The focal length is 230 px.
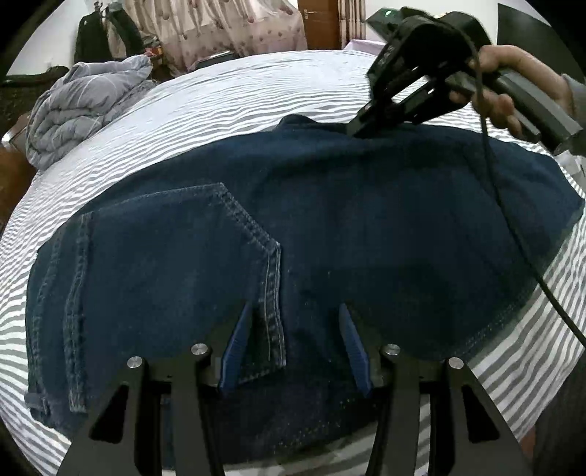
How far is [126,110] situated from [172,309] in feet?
2.994

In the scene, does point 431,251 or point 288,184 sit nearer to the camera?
point 431,251

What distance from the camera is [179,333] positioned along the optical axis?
0.342ft

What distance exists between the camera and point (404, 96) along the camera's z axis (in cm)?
33.2

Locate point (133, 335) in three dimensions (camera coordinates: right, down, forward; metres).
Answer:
(-0.094, 0.052, 0.101)

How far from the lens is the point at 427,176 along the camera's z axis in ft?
0.533

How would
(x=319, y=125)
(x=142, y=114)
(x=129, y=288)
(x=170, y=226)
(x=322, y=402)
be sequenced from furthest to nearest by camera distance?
(x=142, y=114) → (x=319, y=125) → (x=170, y=226) → (x=129, y=288) → (x=322, y=402)

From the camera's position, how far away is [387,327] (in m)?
0.106

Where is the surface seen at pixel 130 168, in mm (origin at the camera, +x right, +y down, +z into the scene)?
(-231, -113, 243)

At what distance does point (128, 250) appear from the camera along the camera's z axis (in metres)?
0.131

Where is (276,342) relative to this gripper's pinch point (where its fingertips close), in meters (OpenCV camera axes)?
(-0.008, 0.012, -0.027)

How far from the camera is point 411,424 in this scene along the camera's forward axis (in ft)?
0.128

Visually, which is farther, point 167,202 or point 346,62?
point 346,62

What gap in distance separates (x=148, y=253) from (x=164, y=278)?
2.6 cm

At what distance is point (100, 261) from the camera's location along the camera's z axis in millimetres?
124

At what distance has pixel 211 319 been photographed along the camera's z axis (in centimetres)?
11.0

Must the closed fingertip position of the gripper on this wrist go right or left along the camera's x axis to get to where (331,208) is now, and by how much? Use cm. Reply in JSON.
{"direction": "right", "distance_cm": 2.6}

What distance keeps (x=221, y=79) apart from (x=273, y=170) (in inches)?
23.29

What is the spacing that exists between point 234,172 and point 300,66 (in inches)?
23.95

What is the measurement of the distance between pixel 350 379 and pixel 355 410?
17 mm

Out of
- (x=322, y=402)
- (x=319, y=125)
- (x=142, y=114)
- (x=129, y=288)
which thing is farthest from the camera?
(x=142, y=114)

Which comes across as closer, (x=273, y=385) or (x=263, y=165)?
(x=273, y=385)

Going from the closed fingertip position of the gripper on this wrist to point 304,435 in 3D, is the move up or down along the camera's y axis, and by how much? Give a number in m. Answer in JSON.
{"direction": "down", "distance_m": 0.054}

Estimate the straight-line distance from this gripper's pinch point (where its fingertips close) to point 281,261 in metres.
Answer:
0.029

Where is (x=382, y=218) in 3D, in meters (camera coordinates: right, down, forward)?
(0.059, -0.020, 0.140)

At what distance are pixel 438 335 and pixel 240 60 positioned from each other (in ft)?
4.063

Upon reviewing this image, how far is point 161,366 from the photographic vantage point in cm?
6.2
